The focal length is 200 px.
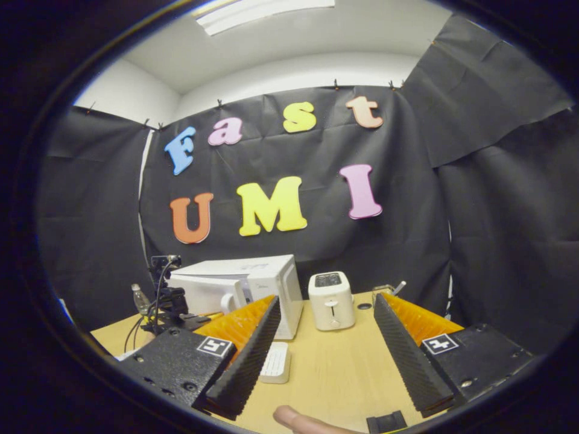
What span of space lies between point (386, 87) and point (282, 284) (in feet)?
4.600

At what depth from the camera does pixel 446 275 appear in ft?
2.346

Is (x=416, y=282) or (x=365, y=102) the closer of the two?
(x=416, y=282)

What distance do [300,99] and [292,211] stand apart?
80.5cm

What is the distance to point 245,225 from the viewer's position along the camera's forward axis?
976 millimetres

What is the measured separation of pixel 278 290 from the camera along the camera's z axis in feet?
1.510

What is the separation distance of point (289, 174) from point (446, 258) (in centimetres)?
97.5

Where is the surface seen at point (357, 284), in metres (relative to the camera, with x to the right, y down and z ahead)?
(0.329, 0.383, 0.849)

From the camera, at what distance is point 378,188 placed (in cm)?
85.3

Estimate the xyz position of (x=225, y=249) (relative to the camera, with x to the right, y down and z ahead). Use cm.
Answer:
(-34.7, 19.5, 97.5)

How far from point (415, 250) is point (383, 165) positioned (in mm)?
517

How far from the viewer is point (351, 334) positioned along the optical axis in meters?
0.441

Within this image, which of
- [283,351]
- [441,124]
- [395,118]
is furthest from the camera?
[395,118]

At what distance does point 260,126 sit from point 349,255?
3.128 feet

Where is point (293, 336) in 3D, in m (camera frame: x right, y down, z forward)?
(-0.004, 0.393, 0.460)

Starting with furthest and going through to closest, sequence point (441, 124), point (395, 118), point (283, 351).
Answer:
point (395, 118), point (441, 124), point (283, 351)

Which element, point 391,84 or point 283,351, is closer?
point 283,351

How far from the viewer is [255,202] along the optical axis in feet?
3.227

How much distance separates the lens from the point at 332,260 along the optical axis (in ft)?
2.901

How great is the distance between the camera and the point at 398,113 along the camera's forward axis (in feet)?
2.762

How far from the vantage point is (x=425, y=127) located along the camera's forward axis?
74.9 cm

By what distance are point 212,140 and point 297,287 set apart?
105.7 cm
